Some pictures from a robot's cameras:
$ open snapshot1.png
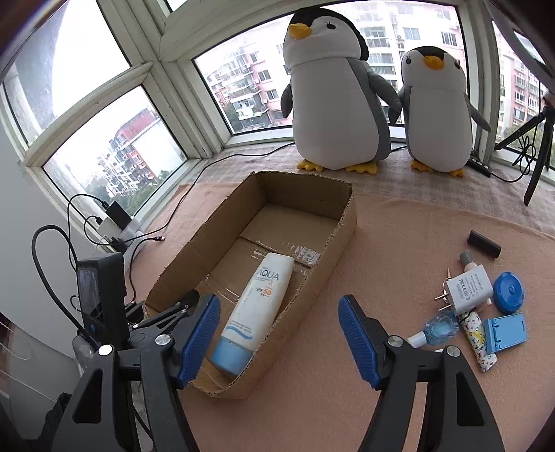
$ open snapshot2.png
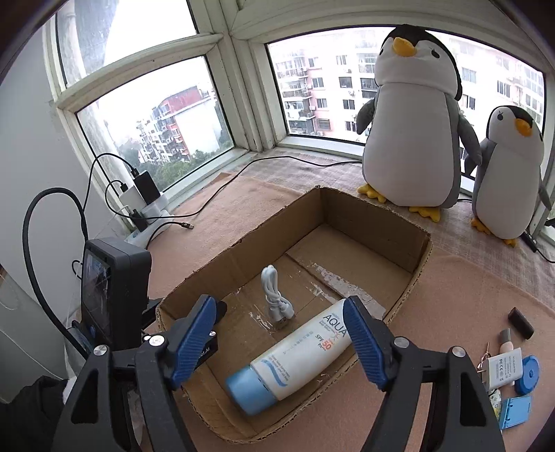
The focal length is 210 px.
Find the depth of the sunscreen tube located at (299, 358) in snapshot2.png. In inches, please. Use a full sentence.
Measured from the camera, the sunscreen tube located at (299, 358) in snapshot2.png is 6.4 inches away.
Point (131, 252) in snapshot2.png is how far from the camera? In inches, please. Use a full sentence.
The distance between the lens and point (131, 252) in snapshot2.png is 4.5 inches.
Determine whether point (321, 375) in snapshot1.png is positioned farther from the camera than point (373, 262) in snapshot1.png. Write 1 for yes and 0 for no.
0
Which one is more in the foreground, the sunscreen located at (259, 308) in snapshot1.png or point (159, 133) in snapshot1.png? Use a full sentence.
In the depth comparison of the sunscreen located at (259, 308) in snapshot1.png and point (159, 133) in snapshot1.png, the closer one is the sunscreen located at (259, 308) in snapshot1.png.
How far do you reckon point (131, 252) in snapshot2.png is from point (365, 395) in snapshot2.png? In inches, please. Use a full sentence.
Taking depth into account, point (131, 252) in snapshot2.png and point (365, 395) in snapshot2.png are 8.9 inches apart.
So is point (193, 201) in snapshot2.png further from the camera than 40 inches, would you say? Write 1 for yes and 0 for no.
0
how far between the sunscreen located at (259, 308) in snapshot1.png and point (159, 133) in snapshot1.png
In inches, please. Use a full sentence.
The segment joining the sunscreen located at (259, 308) in snapshot1.png and point (159, 133) in snapshot1.png has a length of 23.3 inches.
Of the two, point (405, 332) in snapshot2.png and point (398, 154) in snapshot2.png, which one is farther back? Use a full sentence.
Of point (405, 332) in snapshot2.png and point (398, 154) in snapshot2.png, the camera is farther from point (398, 154) in snapshot2.png.
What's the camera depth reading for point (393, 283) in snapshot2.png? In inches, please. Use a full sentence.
Measured from the camera, point (393, 283) in snapshot2.png is 8.7 inches away.
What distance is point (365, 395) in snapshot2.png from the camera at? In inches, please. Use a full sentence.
Point (365, 395) in snapshot2.png sits 5.9 inches from the camera.
